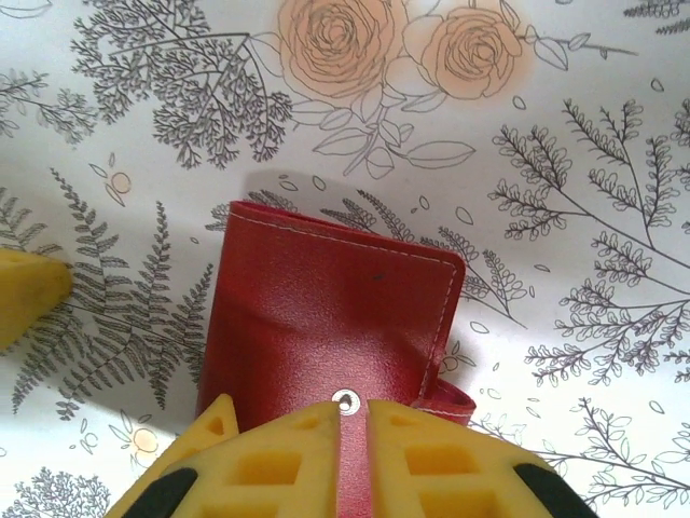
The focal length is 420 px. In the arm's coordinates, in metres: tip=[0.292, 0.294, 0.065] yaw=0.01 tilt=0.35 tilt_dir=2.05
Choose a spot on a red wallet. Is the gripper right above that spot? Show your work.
Red wallet: at (331, 312)
Going straight down, the gripper lands at: (370, 363)
Error right in the picture: about -0.011 m
Error up in the picture: about 0.016 m
Picture right, in the arm's axes = (cos(yaw), sin(yaw)) = (cos(0.01), sin(0.01)) = (1.000, 0.010)
Picture up, in the arm's axes = (-sin(yaw), cos(yaw)) = (-0.010, 1.000)
Move = error right * picture right + error up * picture up = -0.011 * (1.000, 0.010) + 0.016 * (-0.010, 1.000) = (-0.011, 0.016) m
Target = tip + move = (0.292, 0.294) + (-0.011, 0.016) = (0.281, 0.310) m
Distance to move = sqrt((-0.011)^2 + 0.016^2) = 0.019 m
Lined up (within 0.02 m)? 0.019 < 0.02, so yes
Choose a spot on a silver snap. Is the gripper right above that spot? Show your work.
Silver snap: at (348, 405)
Going straight down, the gripper lands at: (370, 363)
Error right in the picture: about -0.007 m
Error up in the picture: about -0.013 m
Picture right, in the arm's axes = (cos(yaw), sin(yaw)) = (cos(0.01), sin(0.01)) = (1.000, 0.010)
Picture up, in the arm's axes = (-sin(yaw), cos(yaw)) = (-0.010, 1.000)
Move = error right * picture right + error up * picture up = -0.007 * (1.000, 0.010) + (-0.013) * (-0.010, 1.000) = (-0.007, -0.013) m
Target = tip + move = (0.292, 0.294) + (-0.007, -0.013) = (0.285, 0.281) m
Distance to move = sqrt((-0.007)^2 + (-0.013)^2) = 0.015 m
Lined up (within 0.02 m)? 0.015 < 0.02, so yes
